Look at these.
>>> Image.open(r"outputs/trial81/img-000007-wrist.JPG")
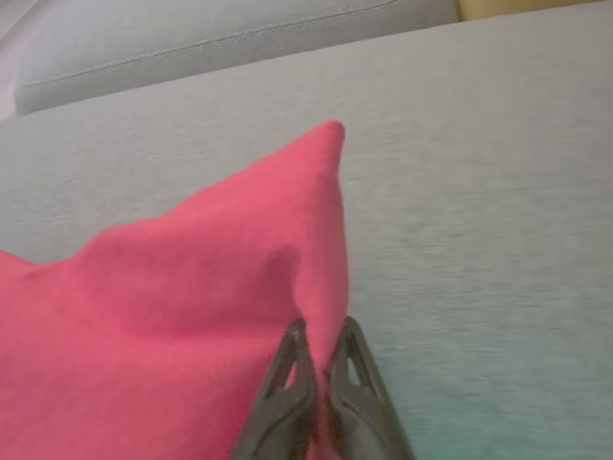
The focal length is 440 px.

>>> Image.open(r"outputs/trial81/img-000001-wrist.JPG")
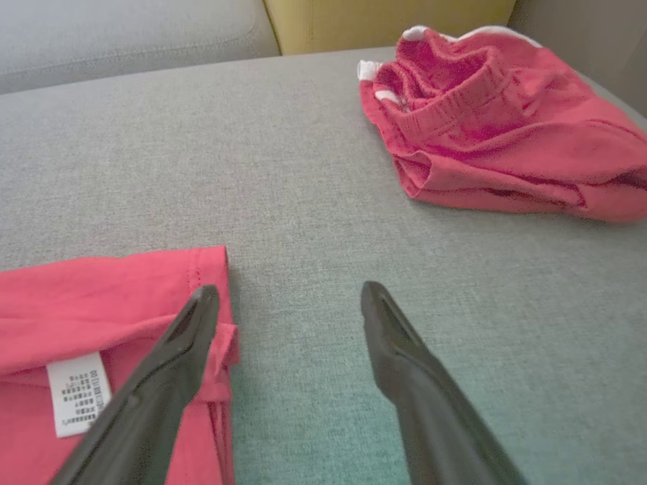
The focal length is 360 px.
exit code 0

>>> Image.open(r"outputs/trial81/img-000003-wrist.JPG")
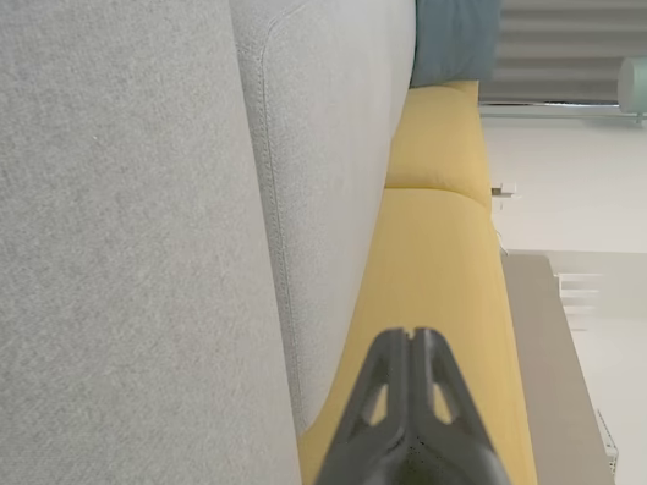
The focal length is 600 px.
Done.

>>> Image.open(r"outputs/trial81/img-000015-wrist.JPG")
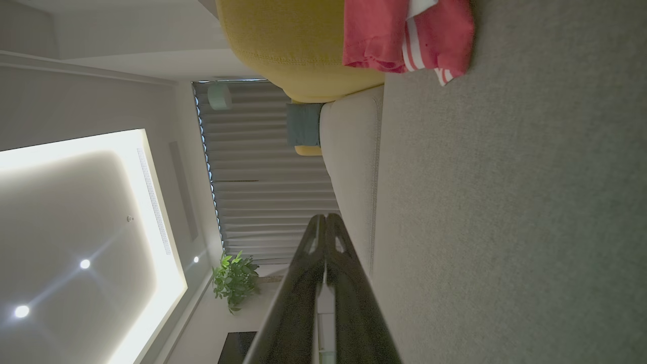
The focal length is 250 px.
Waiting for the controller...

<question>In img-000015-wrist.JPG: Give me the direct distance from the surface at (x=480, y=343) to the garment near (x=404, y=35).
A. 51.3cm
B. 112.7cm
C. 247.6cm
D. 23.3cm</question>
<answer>D.</answer>
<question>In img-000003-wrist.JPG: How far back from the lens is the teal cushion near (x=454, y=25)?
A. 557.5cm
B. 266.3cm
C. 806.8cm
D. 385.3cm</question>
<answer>B.</answer>
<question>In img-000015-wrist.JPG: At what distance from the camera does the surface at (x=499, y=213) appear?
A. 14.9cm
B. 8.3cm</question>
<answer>A.</answer>
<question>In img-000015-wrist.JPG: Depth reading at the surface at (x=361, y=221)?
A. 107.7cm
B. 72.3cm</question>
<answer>B.</answer>
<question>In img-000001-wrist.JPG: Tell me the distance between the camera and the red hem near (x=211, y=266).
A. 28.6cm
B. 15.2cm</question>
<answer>B.</answer>
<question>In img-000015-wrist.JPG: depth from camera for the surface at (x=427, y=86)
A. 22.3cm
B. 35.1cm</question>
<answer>A.</answer>
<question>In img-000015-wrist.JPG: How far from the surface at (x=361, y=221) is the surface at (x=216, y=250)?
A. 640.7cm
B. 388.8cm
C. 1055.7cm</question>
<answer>B.</answer>
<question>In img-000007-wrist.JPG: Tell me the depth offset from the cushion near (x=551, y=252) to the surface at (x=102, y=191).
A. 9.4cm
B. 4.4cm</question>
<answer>A.</answer>
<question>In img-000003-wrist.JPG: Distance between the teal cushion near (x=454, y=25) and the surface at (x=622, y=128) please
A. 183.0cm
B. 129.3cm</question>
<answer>B.</answer>
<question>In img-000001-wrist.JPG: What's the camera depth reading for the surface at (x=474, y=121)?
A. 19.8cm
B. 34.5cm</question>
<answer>A.</answer>
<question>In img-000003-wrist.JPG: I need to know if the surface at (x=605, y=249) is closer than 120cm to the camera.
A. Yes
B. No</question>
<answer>B.</answer>
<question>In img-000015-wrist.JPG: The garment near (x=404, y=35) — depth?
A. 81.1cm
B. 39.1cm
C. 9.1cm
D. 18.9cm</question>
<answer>D.</answer>
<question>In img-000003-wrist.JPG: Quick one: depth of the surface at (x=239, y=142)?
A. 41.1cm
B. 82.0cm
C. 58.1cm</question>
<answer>A.</answer>
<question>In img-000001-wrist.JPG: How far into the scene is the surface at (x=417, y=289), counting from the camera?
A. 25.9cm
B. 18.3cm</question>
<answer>B.</answer>
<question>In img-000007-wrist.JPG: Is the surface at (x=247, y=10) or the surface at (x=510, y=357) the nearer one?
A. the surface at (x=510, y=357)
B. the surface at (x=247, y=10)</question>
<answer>A.</answer>
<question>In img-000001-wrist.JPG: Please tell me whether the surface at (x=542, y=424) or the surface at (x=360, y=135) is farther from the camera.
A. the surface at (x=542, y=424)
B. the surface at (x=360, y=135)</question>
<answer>B.</answer>
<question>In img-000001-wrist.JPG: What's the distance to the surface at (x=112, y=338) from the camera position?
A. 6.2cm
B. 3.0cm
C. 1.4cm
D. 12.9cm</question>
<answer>D.</answer>
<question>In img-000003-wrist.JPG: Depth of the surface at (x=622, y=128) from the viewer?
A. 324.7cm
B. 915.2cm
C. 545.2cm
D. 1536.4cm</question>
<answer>A.</answer>
